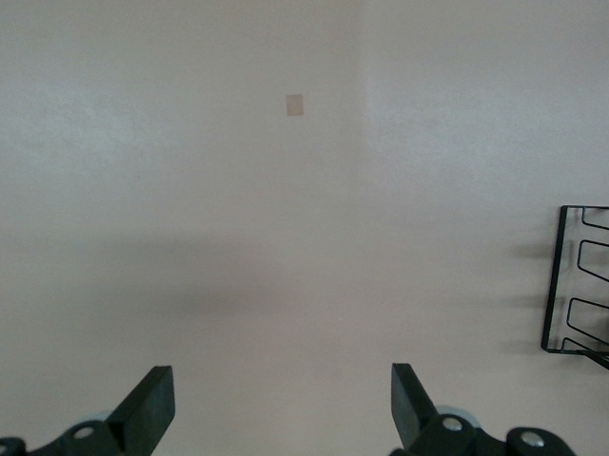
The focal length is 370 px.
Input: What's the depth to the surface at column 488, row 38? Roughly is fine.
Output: 51 cm
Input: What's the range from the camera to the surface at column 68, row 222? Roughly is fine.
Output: 56 cm
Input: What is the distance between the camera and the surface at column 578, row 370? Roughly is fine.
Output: 57 cm
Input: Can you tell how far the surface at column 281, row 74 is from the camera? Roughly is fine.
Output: 52 cm
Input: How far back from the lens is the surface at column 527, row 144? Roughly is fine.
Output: 53 cm
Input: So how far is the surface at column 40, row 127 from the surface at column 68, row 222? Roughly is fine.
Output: 14 cm
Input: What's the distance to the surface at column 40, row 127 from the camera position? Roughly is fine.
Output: 54 cm
